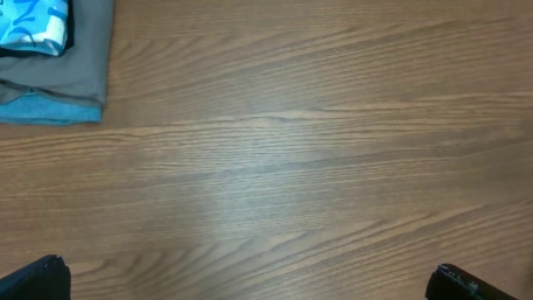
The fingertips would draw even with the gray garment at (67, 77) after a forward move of 36.3 centimeters.
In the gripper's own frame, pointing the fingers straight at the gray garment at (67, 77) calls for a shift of 21.7 centimeters left and 5.4 centimeters down.
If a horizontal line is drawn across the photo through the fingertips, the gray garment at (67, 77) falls above it.
